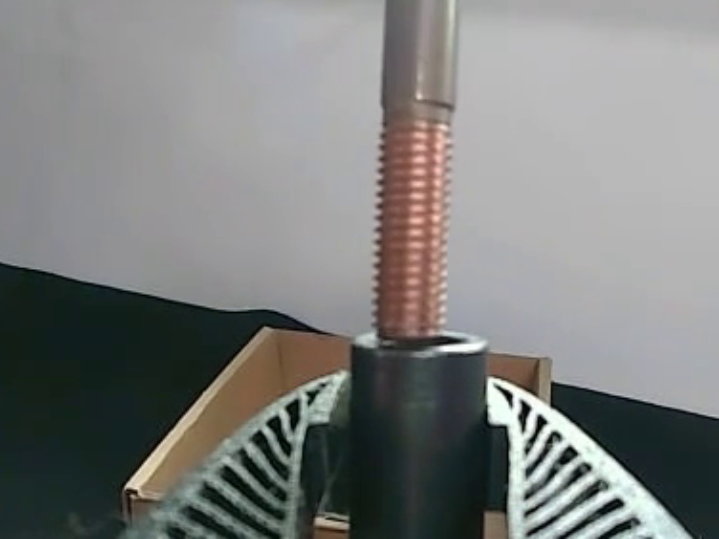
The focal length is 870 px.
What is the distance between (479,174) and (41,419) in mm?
280

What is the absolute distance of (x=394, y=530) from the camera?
0.12 meters

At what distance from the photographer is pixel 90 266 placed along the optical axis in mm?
661

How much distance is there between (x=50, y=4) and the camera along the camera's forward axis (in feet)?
2.00

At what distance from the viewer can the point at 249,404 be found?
44.8cm

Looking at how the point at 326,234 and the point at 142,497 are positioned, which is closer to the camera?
the point at 142,497

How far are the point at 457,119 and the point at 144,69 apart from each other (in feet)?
0.73

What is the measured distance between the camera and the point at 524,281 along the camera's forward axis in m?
0.51

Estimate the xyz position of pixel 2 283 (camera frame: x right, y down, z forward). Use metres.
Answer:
(-0.271, 0.011, 0.695)

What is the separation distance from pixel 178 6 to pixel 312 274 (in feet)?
0.62

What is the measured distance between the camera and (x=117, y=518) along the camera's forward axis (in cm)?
41.3

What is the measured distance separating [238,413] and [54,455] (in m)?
0.10

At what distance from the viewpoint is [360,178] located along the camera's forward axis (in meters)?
0.54

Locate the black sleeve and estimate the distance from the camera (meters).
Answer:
(415,469), 0.122 meters

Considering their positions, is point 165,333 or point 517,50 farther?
point 165,333

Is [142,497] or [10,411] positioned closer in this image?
[142,497]

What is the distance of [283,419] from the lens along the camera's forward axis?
0.410 feet

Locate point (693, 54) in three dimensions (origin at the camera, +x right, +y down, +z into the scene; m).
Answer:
(0.169, -0.110, 0.429)
